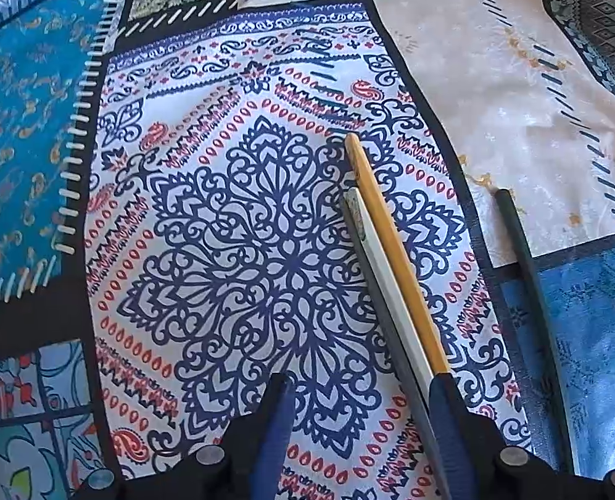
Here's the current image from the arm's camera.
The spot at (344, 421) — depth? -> The spot at (344, 421) sits about 12.6 cm away.
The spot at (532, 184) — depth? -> The spot at (532, 184) sits about 16.0 cm away.
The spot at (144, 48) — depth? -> The spot at (144, 48) sits about 19.6 cm away.
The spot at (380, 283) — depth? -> The spot at (380, 283) sits about 13.9 cm away.
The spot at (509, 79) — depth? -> The spot at (509, 79) sits about 18.5 cm away.
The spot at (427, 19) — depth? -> The spot at (427, 19) sits about 20.2 cm away.
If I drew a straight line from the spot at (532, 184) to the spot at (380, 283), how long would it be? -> Estimated: 9.6 cm.
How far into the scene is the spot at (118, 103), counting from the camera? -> About 17.9 cm from the camera.
